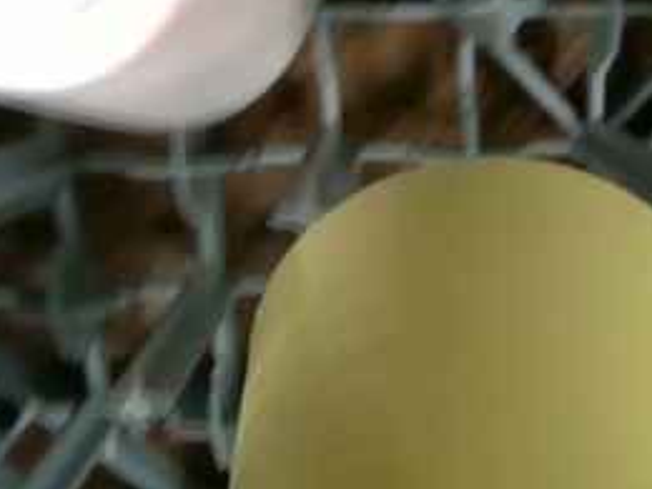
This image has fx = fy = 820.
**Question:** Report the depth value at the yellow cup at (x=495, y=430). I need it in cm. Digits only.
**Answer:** 7.0

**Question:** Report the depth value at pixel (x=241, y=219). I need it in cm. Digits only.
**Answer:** 25.4

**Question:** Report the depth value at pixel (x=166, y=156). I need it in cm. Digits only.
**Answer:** 23.0

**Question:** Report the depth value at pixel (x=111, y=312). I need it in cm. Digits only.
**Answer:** 26.1

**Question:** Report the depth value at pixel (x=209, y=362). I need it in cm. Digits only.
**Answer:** 25.8

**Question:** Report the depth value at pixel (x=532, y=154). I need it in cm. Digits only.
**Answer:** 23.1

